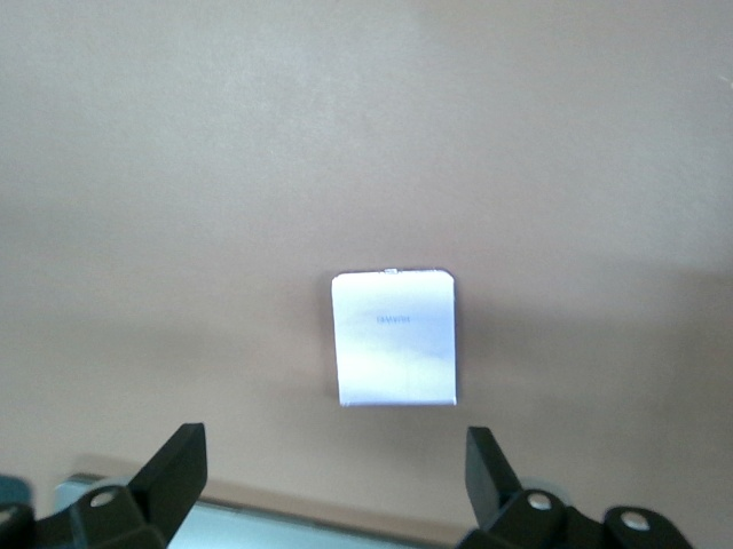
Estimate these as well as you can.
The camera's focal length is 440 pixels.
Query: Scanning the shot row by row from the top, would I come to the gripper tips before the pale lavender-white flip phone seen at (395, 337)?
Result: No
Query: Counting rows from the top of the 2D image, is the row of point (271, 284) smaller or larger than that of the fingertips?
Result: Smaller
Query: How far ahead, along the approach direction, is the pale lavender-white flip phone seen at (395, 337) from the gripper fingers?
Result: 108 mm
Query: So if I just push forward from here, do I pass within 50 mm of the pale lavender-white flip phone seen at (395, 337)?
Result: Yes
